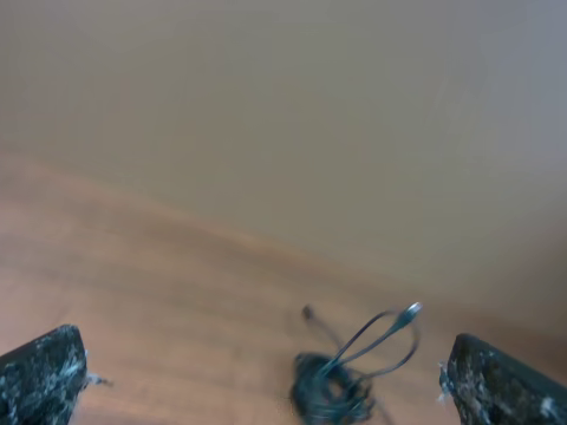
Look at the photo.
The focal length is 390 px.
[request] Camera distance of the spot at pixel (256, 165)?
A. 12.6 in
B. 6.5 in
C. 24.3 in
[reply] C.
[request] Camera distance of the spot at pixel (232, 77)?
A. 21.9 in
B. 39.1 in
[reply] A.
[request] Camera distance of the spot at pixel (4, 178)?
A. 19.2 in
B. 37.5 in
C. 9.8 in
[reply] A.
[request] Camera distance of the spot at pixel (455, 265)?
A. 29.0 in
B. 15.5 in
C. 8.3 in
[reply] A.
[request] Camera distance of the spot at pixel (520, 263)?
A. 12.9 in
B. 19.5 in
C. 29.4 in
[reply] C.
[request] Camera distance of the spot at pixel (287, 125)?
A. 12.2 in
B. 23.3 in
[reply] B.
